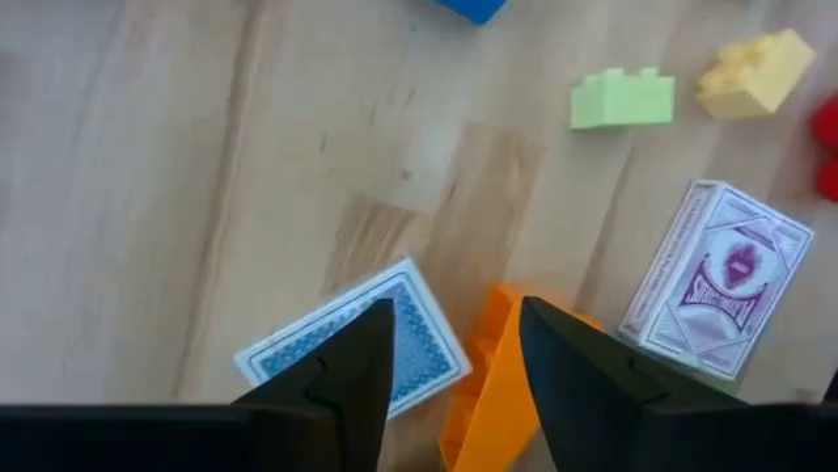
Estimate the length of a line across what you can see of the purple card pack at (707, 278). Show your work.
Actual span ~ 7.0 cm
Edges: (658, 253), (773, 312)
Span in the image = sqrt((773 - 658)**2 + (312 - 253)**2) = 129 px
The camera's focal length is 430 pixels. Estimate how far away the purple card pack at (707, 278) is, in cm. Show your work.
Distance from the camera = focal length * actual span / span in the image = 430 * 7.0 / 129 = 23.3 cm
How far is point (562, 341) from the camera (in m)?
0.080
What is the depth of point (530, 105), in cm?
20.4
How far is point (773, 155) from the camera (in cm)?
22.9
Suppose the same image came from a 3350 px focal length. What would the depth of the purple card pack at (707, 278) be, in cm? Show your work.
Distance from the camera = focal length * actual span / span in the image = 3350 * 7.0 / 129 = 181.8 cm
